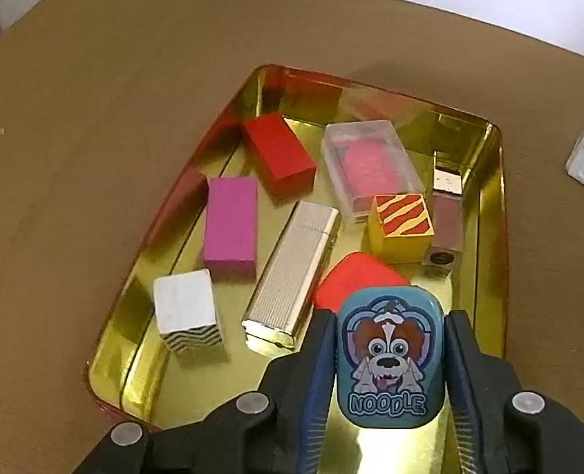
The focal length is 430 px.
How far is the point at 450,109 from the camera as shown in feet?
0.867

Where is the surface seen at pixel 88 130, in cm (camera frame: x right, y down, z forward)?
(-17.2, -8.2, 31.8)

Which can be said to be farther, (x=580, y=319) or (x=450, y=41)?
(x=450, y=41)

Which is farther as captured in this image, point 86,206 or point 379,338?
point 86,206

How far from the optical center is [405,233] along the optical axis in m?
0.227

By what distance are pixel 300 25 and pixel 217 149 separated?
229 millimetres

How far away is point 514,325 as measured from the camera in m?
0.234

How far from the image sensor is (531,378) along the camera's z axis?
0.214 metres

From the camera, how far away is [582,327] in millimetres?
230

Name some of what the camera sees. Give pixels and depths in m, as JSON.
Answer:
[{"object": "ribbed silver case", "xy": [294, 272], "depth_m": 0.227}, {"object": "small blue tin", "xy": [390, 356], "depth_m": 0.104}, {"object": "gold-lined red tin tray", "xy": [490, 186], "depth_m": 0.247}]

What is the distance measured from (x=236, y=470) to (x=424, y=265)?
0.204 metres

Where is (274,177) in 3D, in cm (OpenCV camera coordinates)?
(-1.1, -3.7, 26.8)

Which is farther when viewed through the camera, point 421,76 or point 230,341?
point 421,76

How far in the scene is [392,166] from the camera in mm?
266

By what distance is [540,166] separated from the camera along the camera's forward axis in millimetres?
310

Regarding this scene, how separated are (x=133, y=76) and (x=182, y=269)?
0.710 feet

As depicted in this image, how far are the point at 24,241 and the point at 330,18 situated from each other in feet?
1.214

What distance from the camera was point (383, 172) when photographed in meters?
0.263
